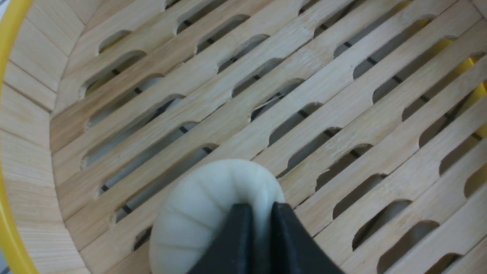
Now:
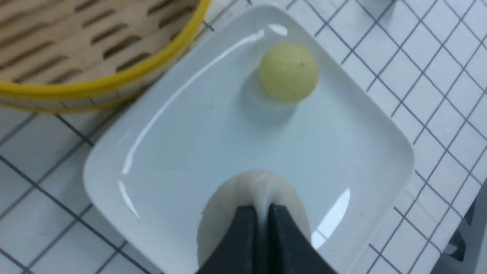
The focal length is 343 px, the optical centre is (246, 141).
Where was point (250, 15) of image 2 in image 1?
out of view
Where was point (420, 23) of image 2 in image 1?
out of view
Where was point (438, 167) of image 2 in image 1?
out of view
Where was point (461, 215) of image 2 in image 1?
out of view
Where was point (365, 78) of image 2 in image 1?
out of view
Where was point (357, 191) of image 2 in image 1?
out of view
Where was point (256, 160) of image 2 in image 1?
out of view
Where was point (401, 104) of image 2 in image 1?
out of view
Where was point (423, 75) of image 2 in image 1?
out of view
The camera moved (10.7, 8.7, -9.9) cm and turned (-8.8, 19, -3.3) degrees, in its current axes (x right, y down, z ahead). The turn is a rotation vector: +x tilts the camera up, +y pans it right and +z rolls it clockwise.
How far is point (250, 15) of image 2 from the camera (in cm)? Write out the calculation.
Same point in image 1: out of view, so can't triangulate
Depth by eye ≈ 33.3 cm
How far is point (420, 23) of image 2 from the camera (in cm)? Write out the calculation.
Same point in image 1: out of view, so can't triangulate
Depth by eye ≈ 39.3 cm
